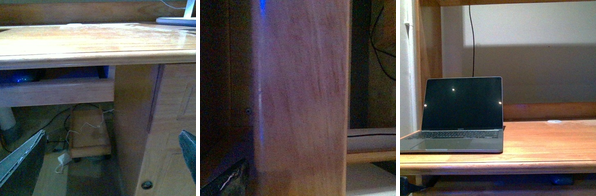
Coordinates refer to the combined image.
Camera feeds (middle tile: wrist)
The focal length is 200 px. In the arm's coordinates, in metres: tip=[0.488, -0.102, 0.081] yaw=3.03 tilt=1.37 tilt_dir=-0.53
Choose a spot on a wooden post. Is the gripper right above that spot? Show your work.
Wooden post: at (299, 116)
Where the gripper would land: (329, 167)
Gap right in the image ≈ 0.008 m, after correcting for the viewing angle (in raw pixels, the point is left of the landing spot)
Gap up in the image ≈ 0.025 m
Image right, in the arm's axes = (cos(yaw), sin(yaw)) = (cos(3.03), sin(3.03)) = (-0.994, 0.111)
Image up, in the arm's axes = (-sin(yaw), cos(yaw)) = (-0.111, -0.994)
Move = gap right × image right + gap up × image up = 0.008 × (-0.994, 0.111) + 0.025 × (-0.111, -0.994) = (-0.011, -0.024) m
New position = tip + move = (0.488, -0.102) + (-0.011, -0.024) = (0.477, -0.126) m
Distance to move = √((-0.011)² + (-0.024)²) = 0.026 m
Lined up (within 0.02 m)? 0.026 ≥ 0.02, so no
